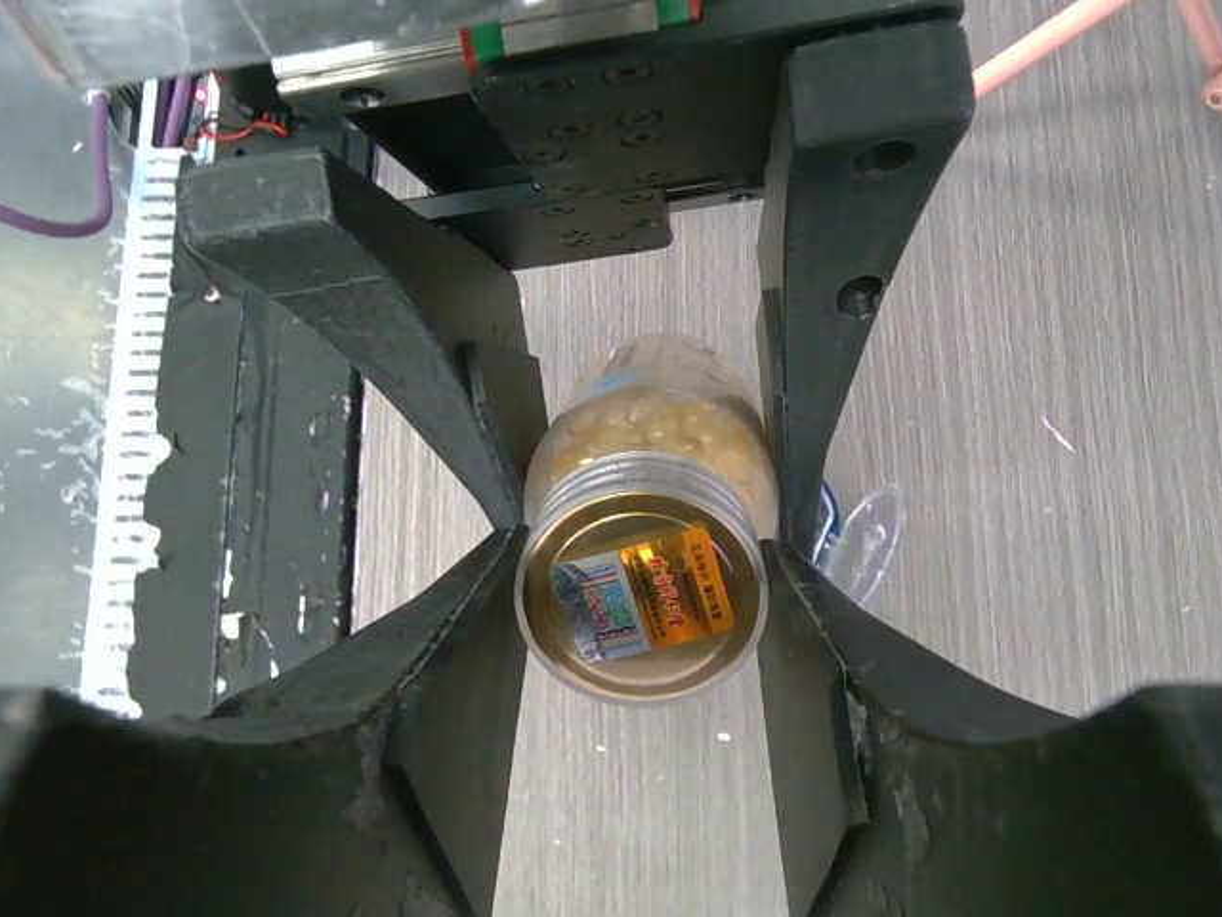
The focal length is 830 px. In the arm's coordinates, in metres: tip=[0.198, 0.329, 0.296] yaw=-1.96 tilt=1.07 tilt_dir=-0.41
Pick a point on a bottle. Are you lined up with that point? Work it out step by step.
Bottle: at (653, 501)
Spot straight below the gripper: (638, 554)
Gap right in the image ≈ 0.001 m
Gap up in the image ≈ 0.006 m
Image right, in the arm's axes = (cos(yaw), sin(yaw)) = (cos(-1.96), sin(-1.96)) = (-0.379, -0.925)
Image up, in the arm's axes = (-sin(yaw), cos(yaw)) = (0.925, -0.379)
Move = gap right × image right + gap up × image up = 0.001 × (-0.379, -0.925) + 0.006 × (0.925, -0.379) = (0.005, -0.003) m
Goal = tip + move = (0.198, 0.329) + (0.005, -0.003) = (0.203, 0.326) m
Distance to move = √(0.005² + (-0.003)²) = 0.006 m
Lined up (within 0.02 m)? 0.006 < 0.02, so yes
